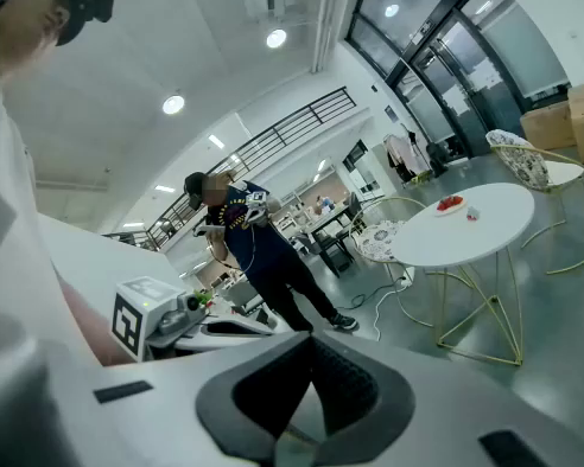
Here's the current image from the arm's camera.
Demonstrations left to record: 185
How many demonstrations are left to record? 185 demonstrations
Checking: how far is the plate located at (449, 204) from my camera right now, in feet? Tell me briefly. Along the camera's viewing axis, the plate located at (449, 204) is 1.7 feet out.
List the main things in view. Gripper jaws, a standing person, a round table, chairs, a railing, glass doors, cardboard boxes, hanging clothes, ceiling lights
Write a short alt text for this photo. A tilted view of a large indoor workspace where a person in a dark cap stands holding devices near a round white table.
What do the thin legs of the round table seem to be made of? Gold-coloured metal
